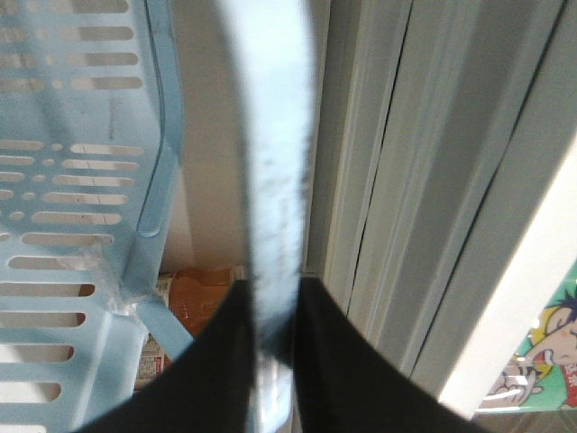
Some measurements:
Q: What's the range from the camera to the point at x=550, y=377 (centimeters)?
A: Its depth is about 24.1 cm.
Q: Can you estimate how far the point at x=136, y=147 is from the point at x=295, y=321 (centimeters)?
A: Approximately 25.3 cm.
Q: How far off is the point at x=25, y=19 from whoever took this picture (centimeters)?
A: The point at x=25, y=19 sits about 30.7 cm away.
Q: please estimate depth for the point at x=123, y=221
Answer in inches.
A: It's roughly 10.3 in from the lens.
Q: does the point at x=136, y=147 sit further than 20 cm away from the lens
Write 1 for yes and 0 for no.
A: 1
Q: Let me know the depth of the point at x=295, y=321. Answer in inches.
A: I'd estimate 4.5 in.
